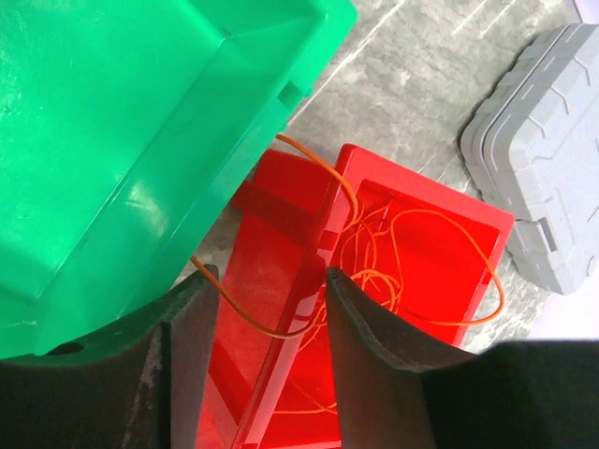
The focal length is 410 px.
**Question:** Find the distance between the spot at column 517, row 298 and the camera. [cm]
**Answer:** It's 40.5 cm away.

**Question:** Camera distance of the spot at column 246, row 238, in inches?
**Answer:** About 7.9 in from the camera.

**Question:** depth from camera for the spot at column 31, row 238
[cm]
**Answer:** That's 16.1 cm.

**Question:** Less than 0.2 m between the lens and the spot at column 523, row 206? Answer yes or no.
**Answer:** no

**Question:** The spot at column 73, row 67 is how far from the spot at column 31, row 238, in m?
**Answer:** They're about 0.070 m apart.

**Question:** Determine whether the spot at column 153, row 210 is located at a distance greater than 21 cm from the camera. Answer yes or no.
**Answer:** no

